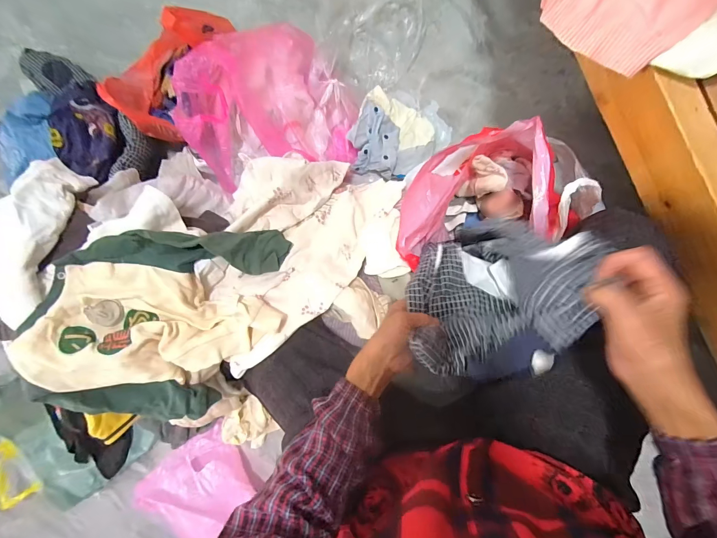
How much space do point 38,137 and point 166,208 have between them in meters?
0.463

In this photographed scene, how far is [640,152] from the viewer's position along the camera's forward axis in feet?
1.256

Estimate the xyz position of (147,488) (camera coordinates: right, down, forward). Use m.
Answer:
(-0.441, 0.458, 0.678)

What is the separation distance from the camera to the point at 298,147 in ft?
2.098

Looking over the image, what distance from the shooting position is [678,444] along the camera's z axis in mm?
266

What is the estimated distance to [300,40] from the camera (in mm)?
596

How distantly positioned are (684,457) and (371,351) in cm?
28.1

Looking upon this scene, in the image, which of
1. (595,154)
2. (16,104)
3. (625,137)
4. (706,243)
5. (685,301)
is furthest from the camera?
(16,104)

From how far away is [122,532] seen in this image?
0.740 m

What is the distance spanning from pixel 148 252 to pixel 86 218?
113mm

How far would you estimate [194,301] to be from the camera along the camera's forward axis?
0.440m

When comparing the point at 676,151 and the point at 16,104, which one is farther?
the point at 16,104

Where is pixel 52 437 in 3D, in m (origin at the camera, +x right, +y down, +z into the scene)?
(-0.678, 0.374, 0.721)

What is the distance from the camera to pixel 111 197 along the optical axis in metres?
0.491

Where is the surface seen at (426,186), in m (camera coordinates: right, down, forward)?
(0.099, -0.120, 0.470)

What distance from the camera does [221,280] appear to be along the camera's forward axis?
1.587 ft

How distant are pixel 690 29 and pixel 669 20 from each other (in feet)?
0.073

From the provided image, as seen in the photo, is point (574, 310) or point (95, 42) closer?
point (574, 310)

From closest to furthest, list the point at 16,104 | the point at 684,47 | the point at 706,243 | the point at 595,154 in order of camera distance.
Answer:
the point at 684,47 < the point at 706,243 < the point at 595,154 < the point at 16,104

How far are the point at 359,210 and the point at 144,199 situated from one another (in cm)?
31.1

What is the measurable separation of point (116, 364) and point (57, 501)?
569 mm

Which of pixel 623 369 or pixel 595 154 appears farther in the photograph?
pixel 595 154

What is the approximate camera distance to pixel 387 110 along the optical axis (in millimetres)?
615
